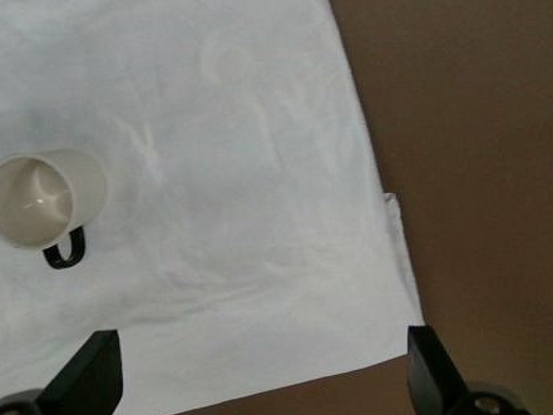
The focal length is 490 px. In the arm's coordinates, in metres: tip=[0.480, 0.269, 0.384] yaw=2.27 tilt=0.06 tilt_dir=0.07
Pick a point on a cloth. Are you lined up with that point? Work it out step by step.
Cloth: pixel (208, 83)
Spot straight below the gripper: (297, 156)
Gap right in the image ≈ -0.096 m
Gap up in the image ≈ 0.082 m
Image right, in the arm's axes = (cos(yaw), sin(yaw)) = (cos(2.27), sin(2.27)) = (-0.644, 0.765)
Image up, in the arm's axes = (-sin(yaw), cos(yaw)) = (-0.765, -0.644)
Move = gap right × image right + gap up × image up = -0.096 × (-0.644, 0.765) + 0.082 × (-0.765, -0.644) = (-0.001, -0.126) m
Target = tip + move = (0.480, 0.269) + (-0.001, -0.126) = (0.479, 0.143) m
Length of the move = √((-0.001)² + (-0.126)²) = 0.126 m
Lined up (within 0.02 m)? 0.126 ≥ 0.02, so no
